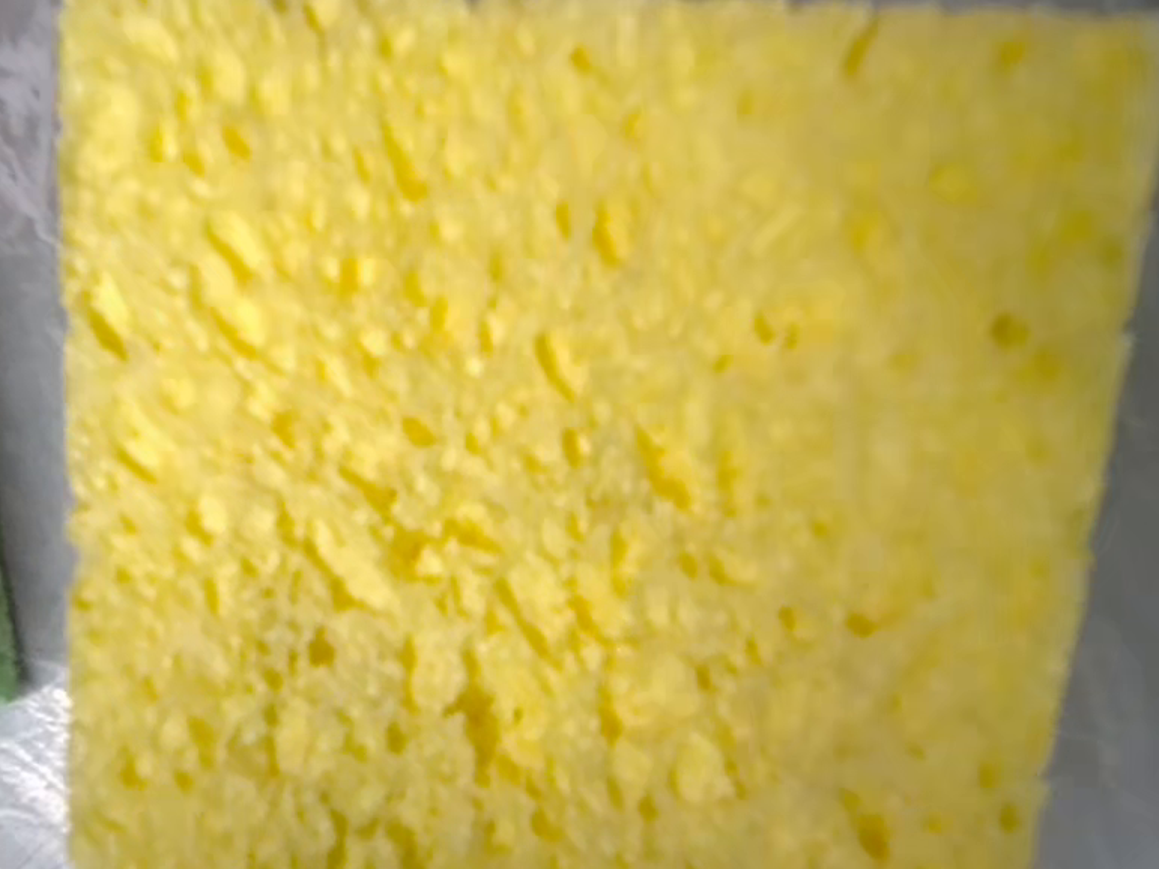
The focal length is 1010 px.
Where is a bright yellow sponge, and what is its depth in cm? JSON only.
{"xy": [599, 348], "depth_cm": 7.4}
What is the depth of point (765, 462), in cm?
7.5
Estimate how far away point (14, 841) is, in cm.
16.7
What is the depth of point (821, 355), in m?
0.07
